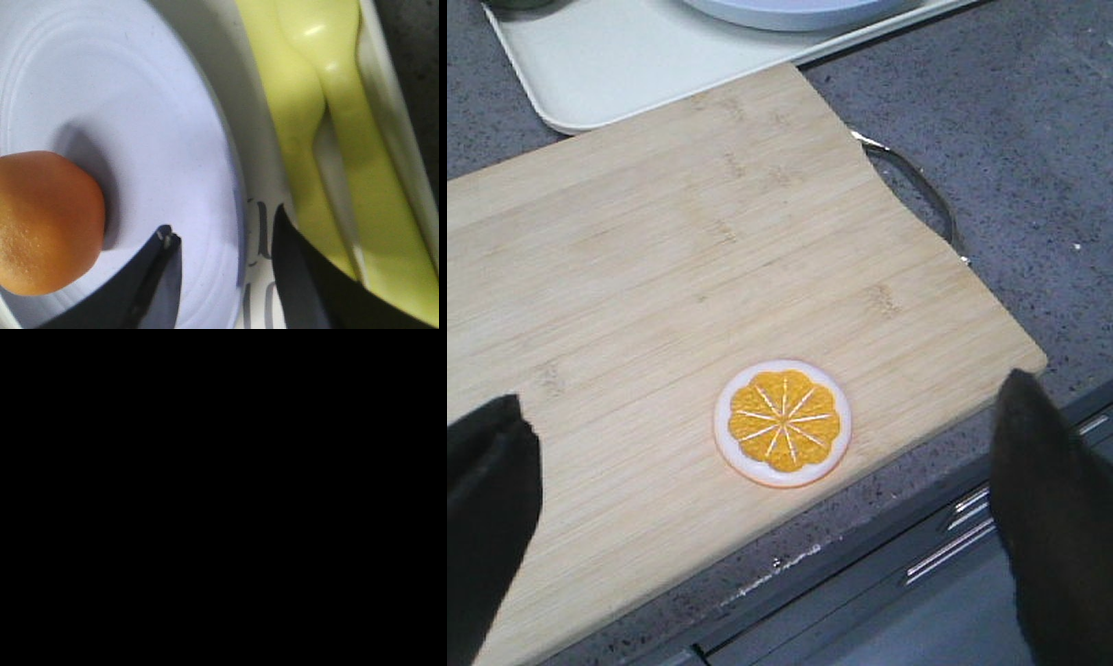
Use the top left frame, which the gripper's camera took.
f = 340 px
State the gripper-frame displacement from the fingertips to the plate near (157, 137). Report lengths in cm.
left 3.4 cm, up 2.0 cm and forward 6.6 cm

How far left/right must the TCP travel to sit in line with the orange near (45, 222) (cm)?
left 8.2 cm

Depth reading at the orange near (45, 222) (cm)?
15.6 cm

